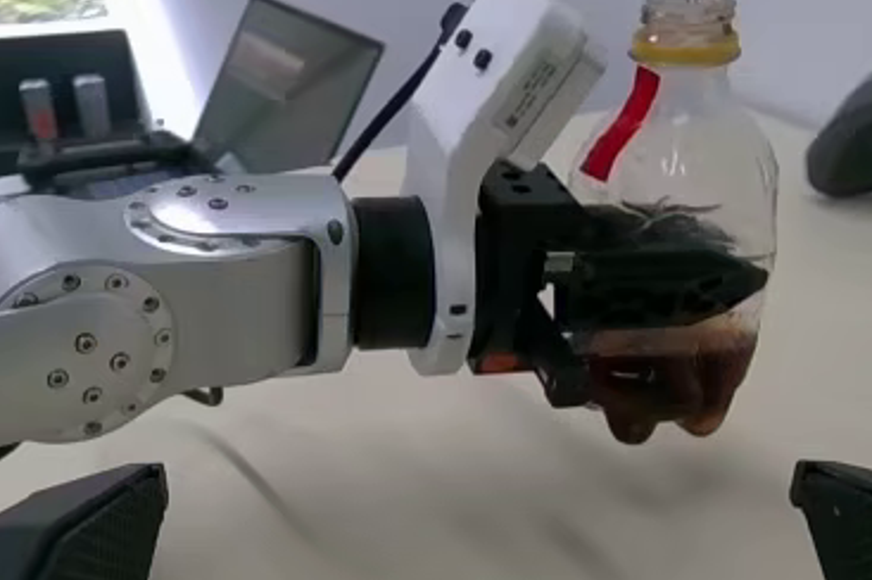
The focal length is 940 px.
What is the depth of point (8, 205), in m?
0.252
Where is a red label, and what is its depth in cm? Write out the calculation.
Position in the image: (607, 148)
Endpoints: (594, 176), (653, 73)
Apparent size = √((653 - 594)² + (176 - 73)²) = 119 px
Actual size ≈ 3.6 cm
Distance from the camera = focal length × actual size / apparent size = 940 × 3.6 / 119 = 28.4 cm
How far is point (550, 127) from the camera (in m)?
0.278
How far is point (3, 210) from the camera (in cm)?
25.1
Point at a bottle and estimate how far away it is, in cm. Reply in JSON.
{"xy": [680, 160], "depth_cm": 29.6}
